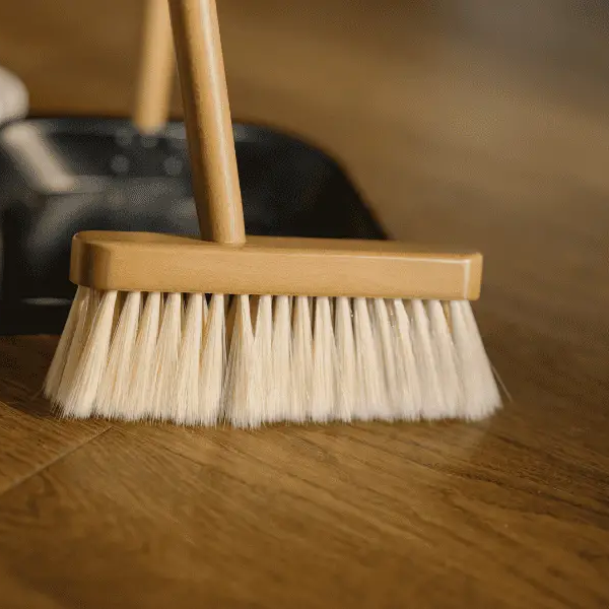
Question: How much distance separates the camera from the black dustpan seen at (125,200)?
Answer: About 119.2 centimeters.

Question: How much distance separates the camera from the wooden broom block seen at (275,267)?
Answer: About 88.4 centimeters.

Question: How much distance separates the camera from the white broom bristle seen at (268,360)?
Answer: About 89.8 centimeters.

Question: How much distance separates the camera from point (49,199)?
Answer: About 117.4 centimeters.

